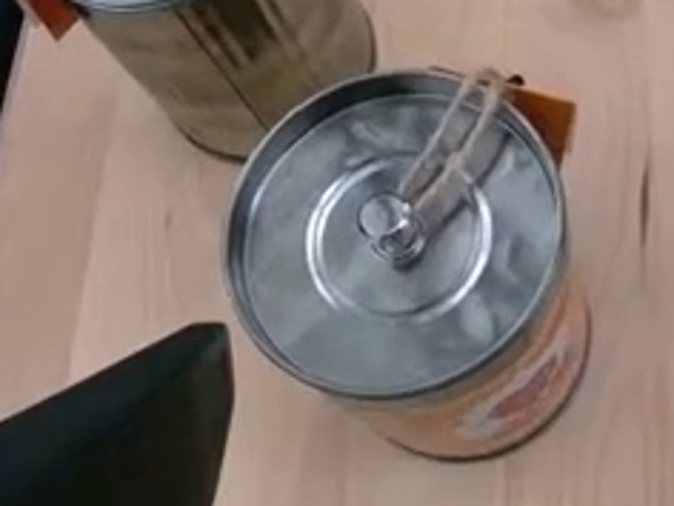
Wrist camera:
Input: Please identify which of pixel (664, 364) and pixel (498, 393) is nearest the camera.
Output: pixel (498, 393)
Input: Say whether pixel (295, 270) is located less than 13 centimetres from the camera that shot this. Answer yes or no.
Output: No.
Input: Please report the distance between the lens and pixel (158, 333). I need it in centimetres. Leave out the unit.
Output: 30.9
